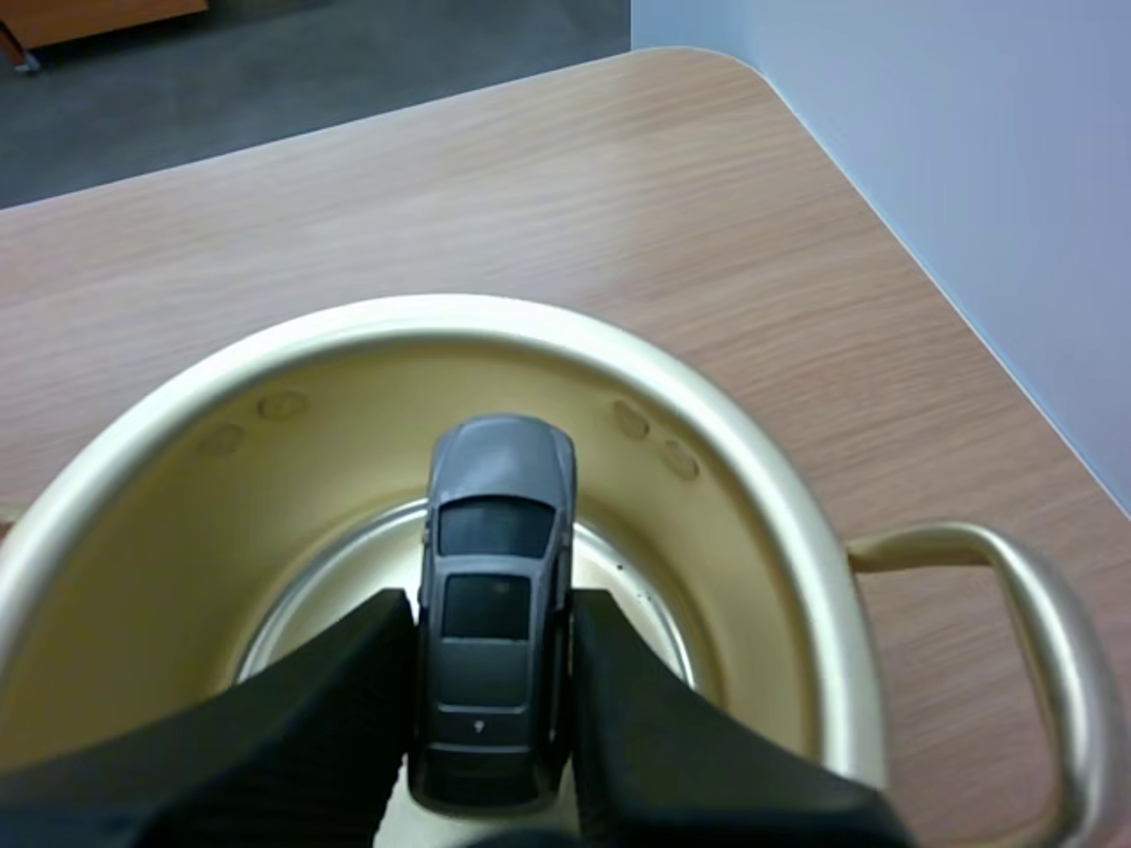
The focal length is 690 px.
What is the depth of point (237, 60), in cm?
157.0
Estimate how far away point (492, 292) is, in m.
0.250
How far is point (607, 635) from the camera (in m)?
0.095
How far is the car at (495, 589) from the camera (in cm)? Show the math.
Real span: about 6.2 cm
Edge pixels: (487, 811), (502, 416)
Apparent span = sqrt((502 - 487)^2 + (811 - 416)^2) = 395 px
Depth = focal length * real span / apparent span = 690 * 6.2 / 395 = 10.8 cm
